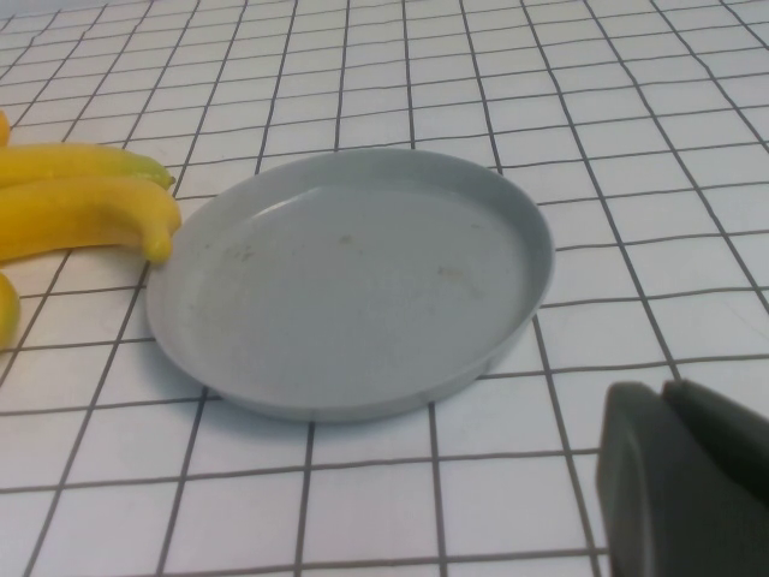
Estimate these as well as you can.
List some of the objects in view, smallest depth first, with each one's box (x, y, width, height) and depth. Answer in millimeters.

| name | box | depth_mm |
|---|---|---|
| gray plate | [148, 149, 406, 272] | 355 |
| yellow banana | [0, 177, 180, 86] | 388 |
| yellow banana | [0, 143, 174, 46] | 420 |

